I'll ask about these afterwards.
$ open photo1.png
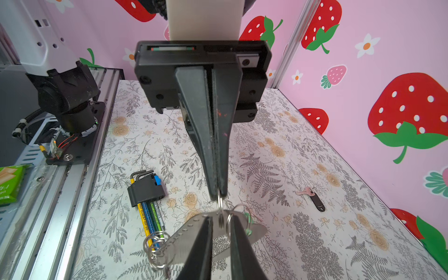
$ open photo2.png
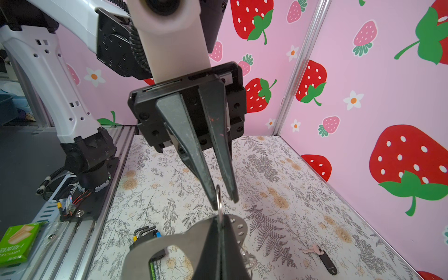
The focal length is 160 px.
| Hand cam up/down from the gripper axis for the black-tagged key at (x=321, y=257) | down |
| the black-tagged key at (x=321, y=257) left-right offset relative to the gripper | right by 24.0 cm |
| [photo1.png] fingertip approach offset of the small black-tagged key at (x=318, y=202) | 21.7 cm |
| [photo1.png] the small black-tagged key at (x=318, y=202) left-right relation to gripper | right |
